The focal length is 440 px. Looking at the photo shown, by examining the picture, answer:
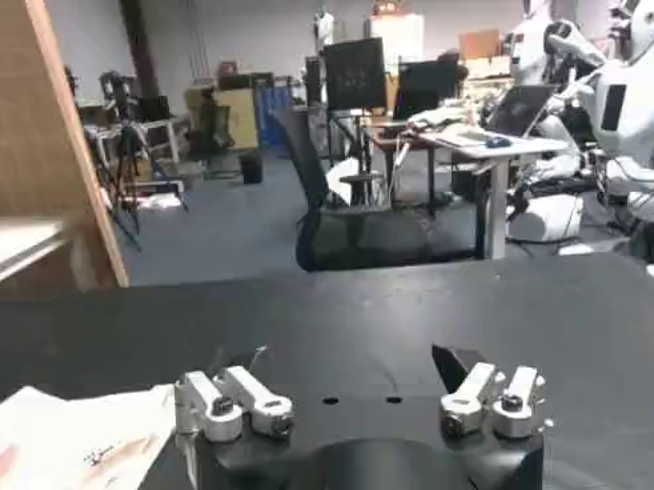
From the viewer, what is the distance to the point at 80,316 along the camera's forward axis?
0.62m

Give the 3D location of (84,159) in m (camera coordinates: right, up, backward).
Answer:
(-0.604, 0.214, -1.084)

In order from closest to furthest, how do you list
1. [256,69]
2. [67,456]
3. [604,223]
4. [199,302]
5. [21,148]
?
[67,456] → [199,302] → [21,148] → [604,223] → [256,69]

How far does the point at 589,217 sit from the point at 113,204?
4094mm

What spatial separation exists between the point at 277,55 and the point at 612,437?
733.7 centimetres

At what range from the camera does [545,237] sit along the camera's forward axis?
2.69 meters

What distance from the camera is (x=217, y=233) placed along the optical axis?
3.79 metres

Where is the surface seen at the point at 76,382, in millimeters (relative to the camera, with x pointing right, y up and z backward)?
(-273, -150, -470)

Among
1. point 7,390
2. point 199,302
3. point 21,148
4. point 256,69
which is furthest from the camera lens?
point 256,69

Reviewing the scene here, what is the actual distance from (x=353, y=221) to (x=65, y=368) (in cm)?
118.9

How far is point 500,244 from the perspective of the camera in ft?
5.82

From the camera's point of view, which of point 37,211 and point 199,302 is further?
point 37,211

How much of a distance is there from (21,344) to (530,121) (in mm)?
1704

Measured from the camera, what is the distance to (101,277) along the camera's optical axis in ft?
4.30

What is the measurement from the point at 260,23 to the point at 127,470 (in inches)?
291.67

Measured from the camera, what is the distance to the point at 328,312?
565 mm

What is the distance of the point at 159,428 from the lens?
0.38 meters

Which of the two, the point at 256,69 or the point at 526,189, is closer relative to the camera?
the point at 526,189

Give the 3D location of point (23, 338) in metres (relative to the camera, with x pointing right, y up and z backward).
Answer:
(-0.405, -0.125, -0.576)

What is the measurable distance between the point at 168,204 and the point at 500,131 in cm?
377.3

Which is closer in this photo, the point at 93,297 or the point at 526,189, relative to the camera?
the point at 93,297

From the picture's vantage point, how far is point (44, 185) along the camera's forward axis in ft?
4.87

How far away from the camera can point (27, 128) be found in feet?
4.66
